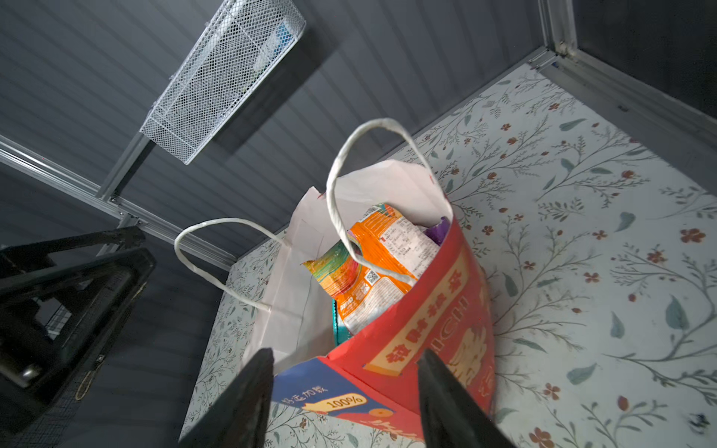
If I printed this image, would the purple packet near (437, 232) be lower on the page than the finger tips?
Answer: no
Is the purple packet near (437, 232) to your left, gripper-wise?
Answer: no
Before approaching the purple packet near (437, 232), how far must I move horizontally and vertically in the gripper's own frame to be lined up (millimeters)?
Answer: 88 millimeters right and 35 millimeters down
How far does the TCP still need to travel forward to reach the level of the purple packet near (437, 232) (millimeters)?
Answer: 158 millimeters
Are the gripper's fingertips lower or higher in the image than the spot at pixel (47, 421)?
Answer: higher
